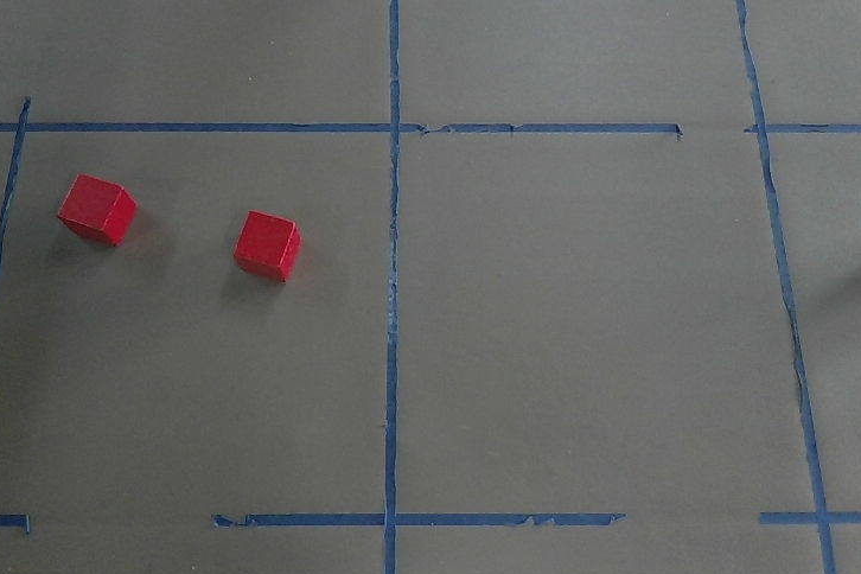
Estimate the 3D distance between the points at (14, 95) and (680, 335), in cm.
74.5
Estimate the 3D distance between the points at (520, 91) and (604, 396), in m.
0.338
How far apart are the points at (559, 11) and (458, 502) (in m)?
0.549
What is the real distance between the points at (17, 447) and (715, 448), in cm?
65.6
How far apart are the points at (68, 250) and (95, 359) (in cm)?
12.2
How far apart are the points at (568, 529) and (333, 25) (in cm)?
58.4
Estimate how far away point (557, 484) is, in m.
0.767
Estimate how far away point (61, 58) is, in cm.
92.7
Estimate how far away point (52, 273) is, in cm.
83.2
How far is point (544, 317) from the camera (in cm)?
82.5
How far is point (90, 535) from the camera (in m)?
0.749
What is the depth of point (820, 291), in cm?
83.4
